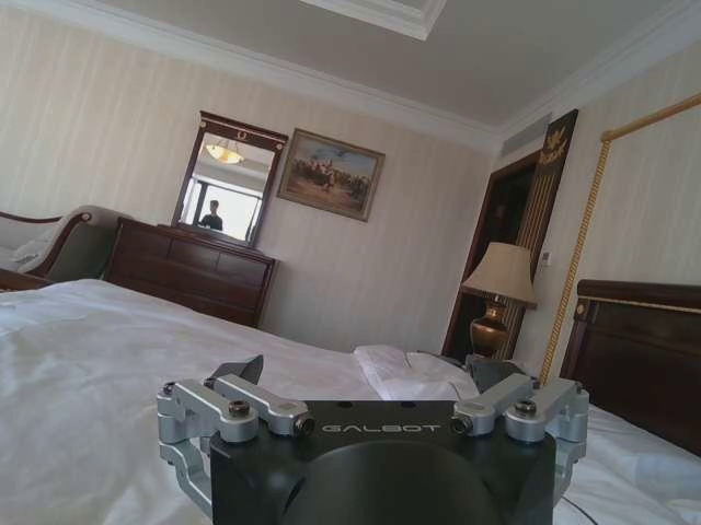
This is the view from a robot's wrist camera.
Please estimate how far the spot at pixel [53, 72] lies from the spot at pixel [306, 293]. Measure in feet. 9.0 ft or so.
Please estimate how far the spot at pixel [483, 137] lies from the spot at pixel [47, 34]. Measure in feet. 12.3 ft or so.
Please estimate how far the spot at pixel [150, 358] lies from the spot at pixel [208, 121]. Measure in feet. 9.8 ft or so.
